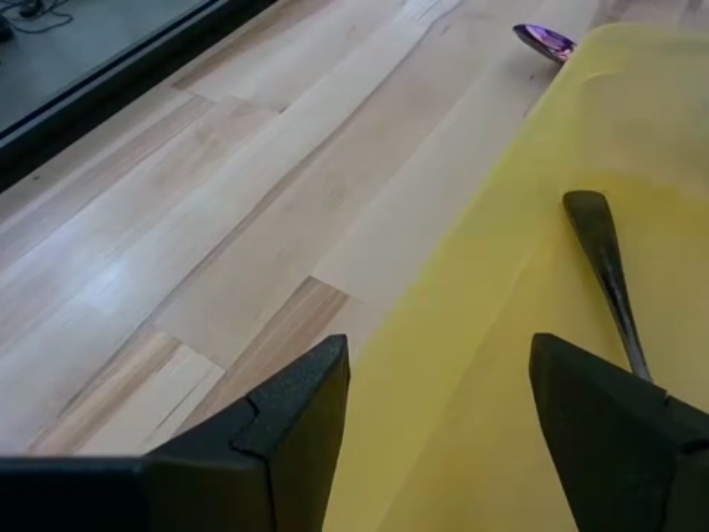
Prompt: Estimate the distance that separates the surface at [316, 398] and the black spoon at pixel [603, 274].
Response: About 15.2cm.

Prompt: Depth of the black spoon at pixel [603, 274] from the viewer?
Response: About 18.6cm.

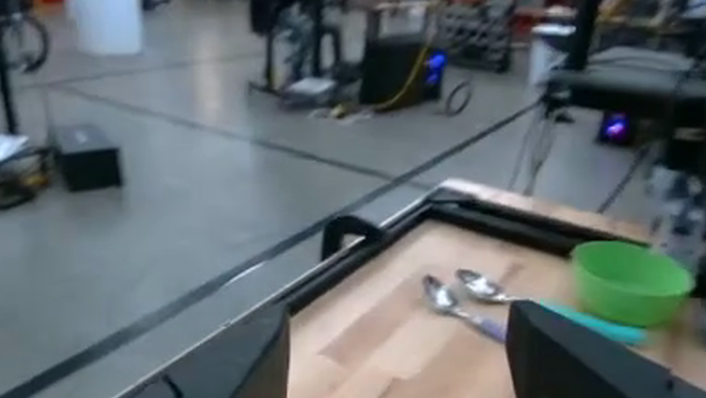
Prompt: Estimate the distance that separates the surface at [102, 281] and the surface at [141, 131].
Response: About 216.5cm.

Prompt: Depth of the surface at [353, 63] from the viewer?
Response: About 545.2cm.

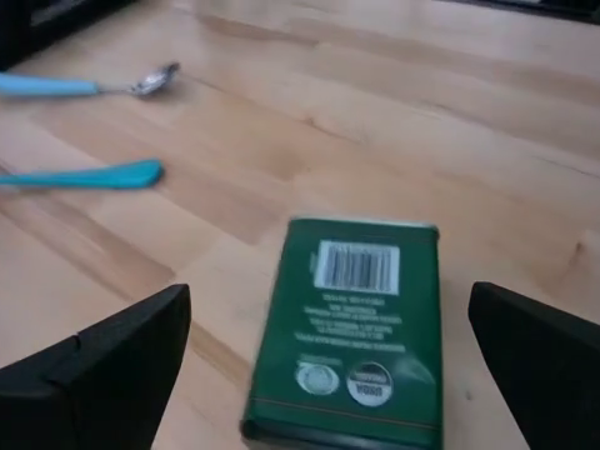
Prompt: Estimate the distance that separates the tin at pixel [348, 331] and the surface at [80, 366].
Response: About 8.4cm.

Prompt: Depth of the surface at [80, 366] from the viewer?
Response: About 6.3cm.

